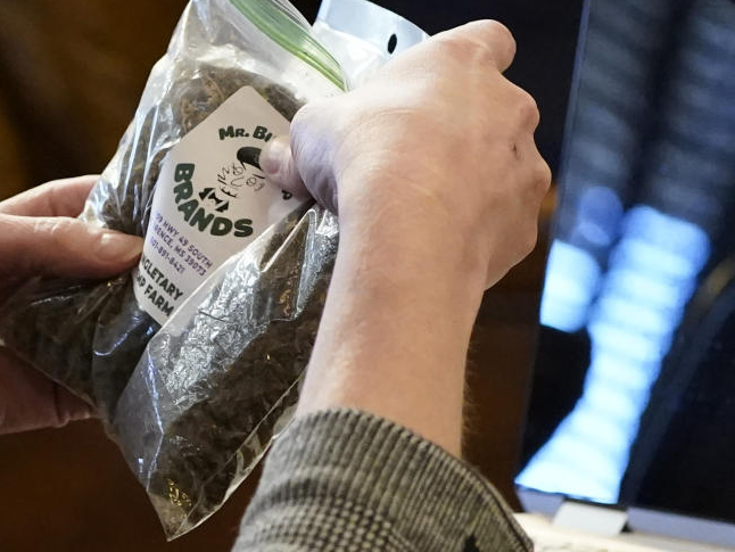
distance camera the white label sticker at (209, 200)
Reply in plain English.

I'd say 63 centimeters.

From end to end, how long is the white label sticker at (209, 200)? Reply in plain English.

It's about 9 centimeters long.

